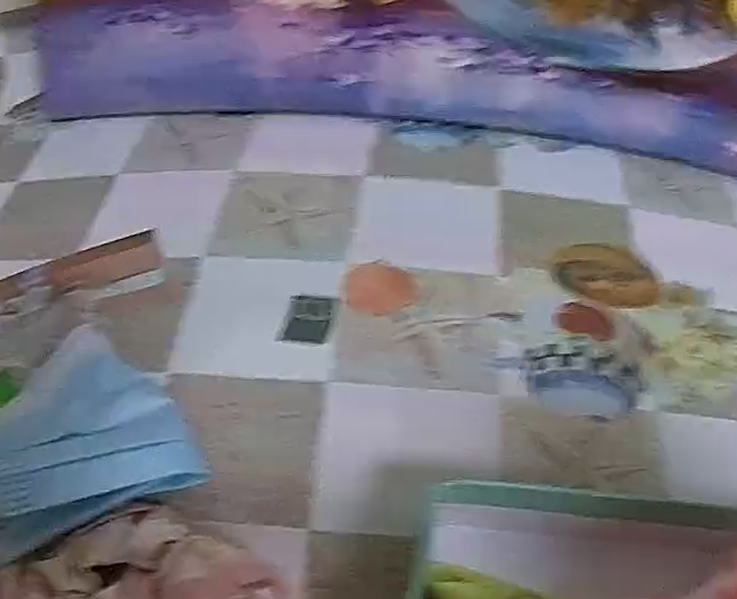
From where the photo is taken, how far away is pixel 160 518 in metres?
0.215

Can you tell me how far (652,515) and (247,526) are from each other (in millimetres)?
141

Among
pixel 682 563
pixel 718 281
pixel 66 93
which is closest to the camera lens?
pixel 682 563

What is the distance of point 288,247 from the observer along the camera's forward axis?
322 mm

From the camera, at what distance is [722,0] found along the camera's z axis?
322 mm

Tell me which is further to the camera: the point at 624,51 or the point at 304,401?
the point at 624,51

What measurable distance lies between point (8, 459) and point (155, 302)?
11.5 cm

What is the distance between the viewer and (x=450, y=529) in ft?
0.735

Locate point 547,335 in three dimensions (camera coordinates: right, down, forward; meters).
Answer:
(0.075, 0.014, 0.288)

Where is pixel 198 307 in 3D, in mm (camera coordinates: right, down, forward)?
(-74, 1, 299)

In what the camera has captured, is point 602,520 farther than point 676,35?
No

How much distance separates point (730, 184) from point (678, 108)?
2.19 inches

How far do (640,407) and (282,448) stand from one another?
0.144 m

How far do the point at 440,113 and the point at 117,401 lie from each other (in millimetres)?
237

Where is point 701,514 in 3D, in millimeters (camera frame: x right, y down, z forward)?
(112, 70, 208)

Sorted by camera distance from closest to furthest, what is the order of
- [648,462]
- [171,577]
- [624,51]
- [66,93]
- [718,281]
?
[171,577] → [648,462] → [718,281] → [624,51] → [66,93]

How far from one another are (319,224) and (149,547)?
0.175m

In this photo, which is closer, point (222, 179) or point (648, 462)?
point (648, 462)

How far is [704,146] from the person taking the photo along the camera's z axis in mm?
367

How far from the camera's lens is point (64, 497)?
0.661 ft

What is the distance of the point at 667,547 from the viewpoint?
21.8 cm

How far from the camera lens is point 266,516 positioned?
0.775ft

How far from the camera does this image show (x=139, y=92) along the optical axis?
390 millimetres
